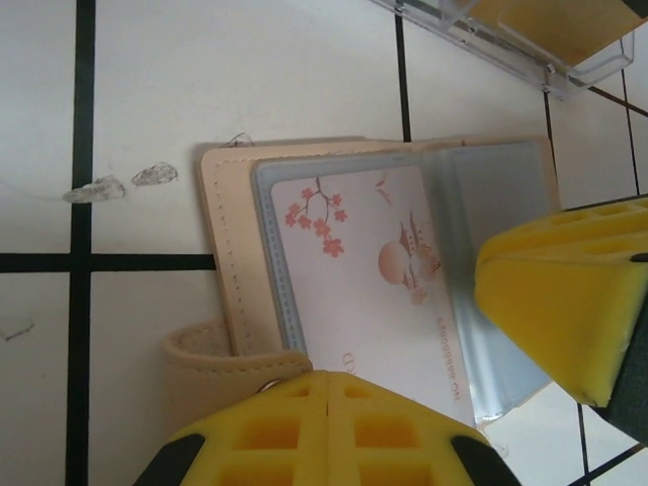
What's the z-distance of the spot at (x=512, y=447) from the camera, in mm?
Somewhere near 154 mm.
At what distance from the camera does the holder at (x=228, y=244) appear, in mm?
About 99 mm.
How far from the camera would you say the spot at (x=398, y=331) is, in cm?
Roughly 12.0 cm.
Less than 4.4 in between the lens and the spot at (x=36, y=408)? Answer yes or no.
Yes.
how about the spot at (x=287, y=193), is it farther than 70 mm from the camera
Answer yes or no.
Yes.
